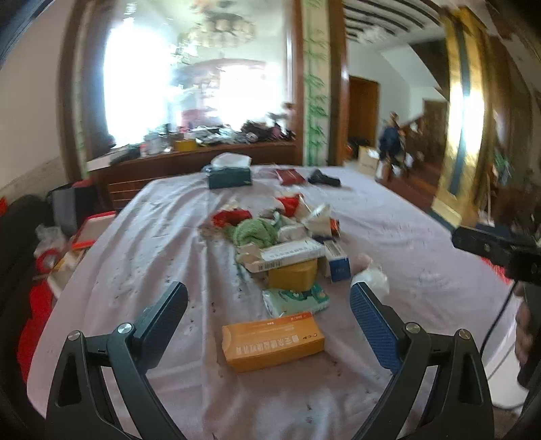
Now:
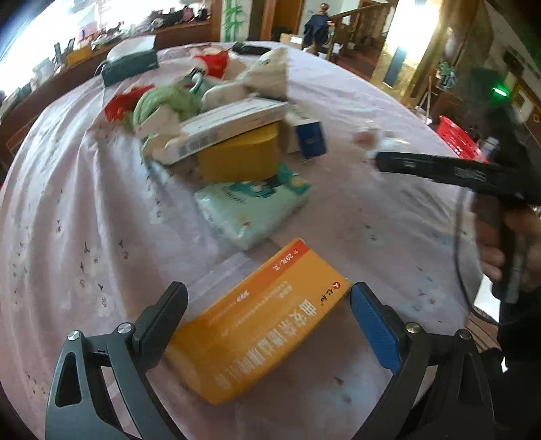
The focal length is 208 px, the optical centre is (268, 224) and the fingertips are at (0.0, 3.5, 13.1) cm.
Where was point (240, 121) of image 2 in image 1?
[295, 256]
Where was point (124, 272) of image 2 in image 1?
[211, 318]
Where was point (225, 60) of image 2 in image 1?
[296, 202]
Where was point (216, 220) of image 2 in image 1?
[270, 307]
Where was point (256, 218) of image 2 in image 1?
[291, 309]
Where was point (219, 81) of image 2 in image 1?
[290, 220]
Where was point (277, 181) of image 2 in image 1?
[310, 293]
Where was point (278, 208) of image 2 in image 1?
[305, 307]
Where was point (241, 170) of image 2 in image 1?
[290, 283]
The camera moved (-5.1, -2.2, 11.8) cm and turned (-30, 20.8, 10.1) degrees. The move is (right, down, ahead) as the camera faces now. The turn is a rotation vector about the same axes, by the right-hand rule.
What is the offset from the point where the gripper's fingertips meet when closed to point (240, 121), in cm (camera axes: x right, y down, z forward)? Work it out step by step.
Same point in image 1: (295, 256)
Lens distortion: too large to triangulate
Depth by eye ≈ 14.3 cm
Right of the camera ≈ -2.2 cm
Down from the camera ≈ -7.9 cm
From the fingertips = (right, down, depth) − fingertips = (-2.2, -7.9, 14.3) − (0.0, 3.5, 13.1) = (-2.2, -11.4, 1.2) cm
Would closing now pinch that exact spot? no
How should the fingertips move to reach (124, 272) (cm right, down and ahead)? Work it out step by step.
Same point in image 1: (211, 318)
Lens distortion: too large to triangulate
Depth by eye ≈ 12.3 cm
Right of the camera ≈ -10.6 cm
Down from the camera ≈ 3.5 cm
From the fingertips = (right, down, depth) − fingertips = (-10.6, 3.5, 12.3) − (0.0, 3.5, 13.1) = (-10.6, 0.0, -0.8) cm
Would closing now pinch that exact spot? no
